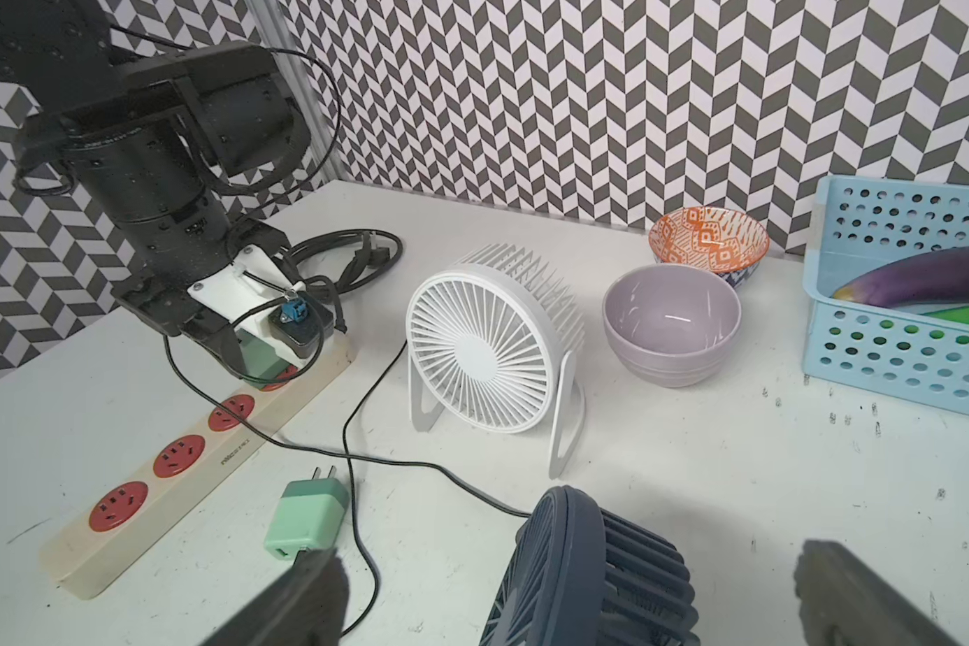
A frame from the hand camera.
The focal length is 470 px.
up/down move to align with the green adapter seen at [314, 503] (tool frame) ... 7.4 in down.
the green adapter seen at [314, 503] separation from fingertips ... 12.0 in.
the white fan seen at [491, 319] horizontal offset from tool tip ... 1.3 in left.
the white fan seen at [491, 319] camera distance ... 12.3 in.
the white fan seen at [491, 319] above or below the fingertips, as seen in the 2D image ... Above.
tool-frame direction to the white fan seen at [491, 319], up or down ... Down.
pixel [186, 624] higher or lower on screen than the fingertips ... Lower.
